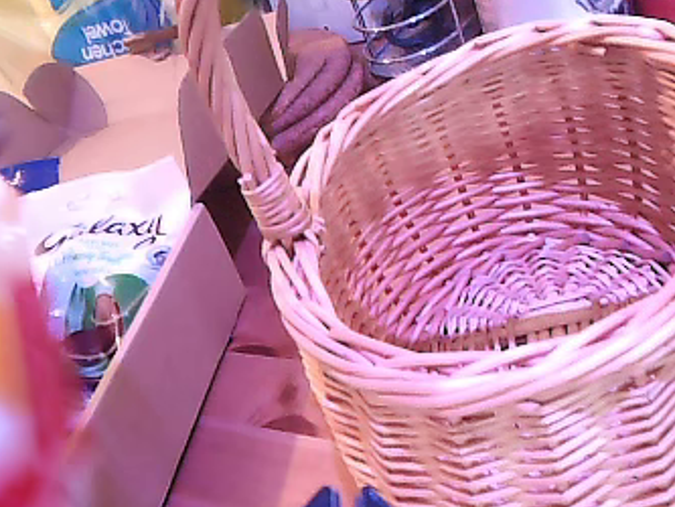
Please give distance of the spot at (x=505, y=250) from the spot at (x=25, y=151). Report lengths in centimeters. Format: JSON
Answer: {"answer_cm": 35.6}
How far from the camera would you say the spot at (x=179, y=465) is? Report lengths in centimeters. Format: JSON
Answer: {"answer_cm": 43.9}
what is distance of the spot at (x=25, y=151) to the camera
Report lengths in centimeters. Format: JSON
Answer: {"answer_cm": 63.2}
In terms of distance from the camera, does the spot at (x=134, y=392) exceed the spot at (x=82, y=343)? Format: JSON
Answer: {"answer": false}
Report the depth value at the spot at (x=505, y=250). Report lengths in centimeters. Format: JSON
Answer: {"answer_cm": 44.0}
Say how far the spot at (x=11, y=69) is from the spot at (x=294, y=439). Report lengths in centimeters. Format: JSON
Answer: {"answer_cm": 63.2}
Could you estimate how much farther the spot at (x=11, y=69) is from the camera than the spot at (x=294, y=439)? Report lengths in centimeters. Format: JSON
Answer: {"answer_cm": 48.9}
